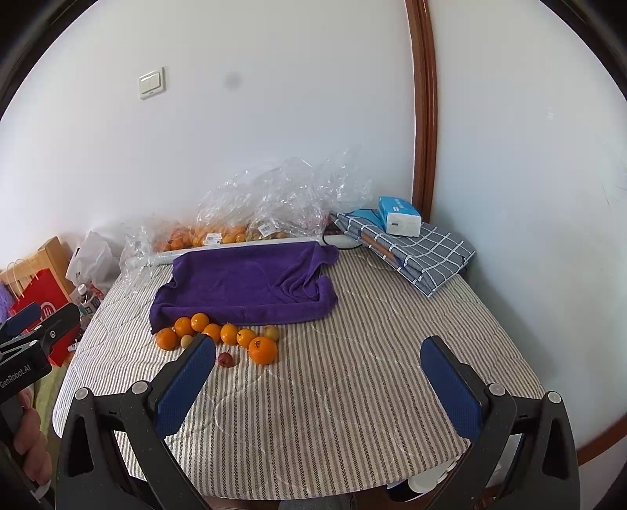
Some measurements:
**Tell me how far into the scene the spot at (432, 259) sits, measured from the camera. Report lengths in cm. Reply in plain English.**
In camera coordinates, the spot at (432, 259) has a depth of 49.8 cm.

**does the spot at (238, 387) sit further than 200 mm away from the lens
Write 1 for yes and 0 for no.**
1

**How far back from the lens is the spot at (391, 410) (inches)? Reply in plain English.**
Looking through the camera, the spot at (391, 410) is about 10.4 in away.

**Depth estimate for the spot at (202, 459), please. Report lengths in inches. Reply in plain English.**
In camera coordinates, the spot at (202, 459) has a depth of 8.0 in.

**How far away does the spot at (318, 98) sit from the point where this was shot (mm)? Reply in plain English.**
The distance between the lens and the spot at (318, 98) is 551 mm.

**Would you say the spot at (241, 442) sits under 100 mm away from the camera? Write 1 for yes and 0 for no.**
0

